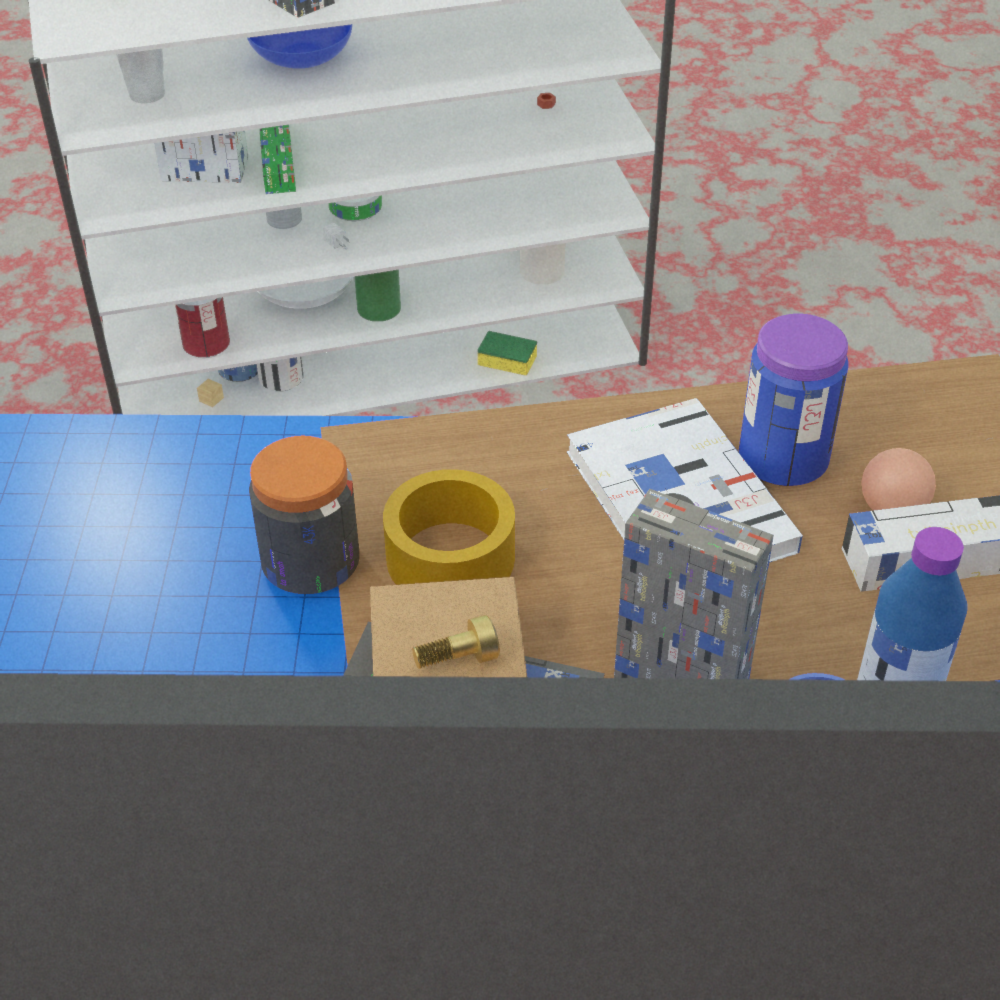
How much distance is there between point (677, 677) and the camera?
1.042 m

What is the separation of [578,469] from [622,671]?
0.252m

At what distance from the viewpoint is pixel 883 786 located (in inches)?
19.69

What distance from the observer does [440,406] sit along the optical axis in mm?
2534

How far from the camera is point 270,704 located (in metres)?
0.488

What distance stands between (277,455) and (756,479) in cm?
38.3

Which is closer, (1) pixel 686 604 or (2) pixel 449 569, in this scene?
(1) pixel 686 604

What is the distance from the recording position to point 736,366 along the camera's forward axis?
2604 mm

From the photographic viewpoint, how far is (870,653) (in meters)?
1.036

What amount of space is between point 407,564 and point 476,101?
1.439 m

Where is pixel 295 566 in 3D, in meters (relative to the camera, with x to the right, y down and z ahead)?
(-0.152, 0.049, 1.150)

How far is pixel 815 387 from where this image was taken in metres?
1.182

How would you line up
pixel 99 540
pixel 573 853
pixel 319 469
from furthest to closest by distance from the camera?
1. pixel 99 540
2. pixel 319 469
3. pixel 573 853

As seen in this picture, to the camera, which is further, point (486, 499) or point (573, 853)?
point (486, 499)

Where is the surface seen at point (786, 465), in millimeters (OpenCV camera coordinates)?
(229, -28, 1237)

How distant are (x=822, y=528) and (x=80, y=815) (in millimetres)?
815

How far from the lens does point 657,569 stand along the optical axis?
982mm

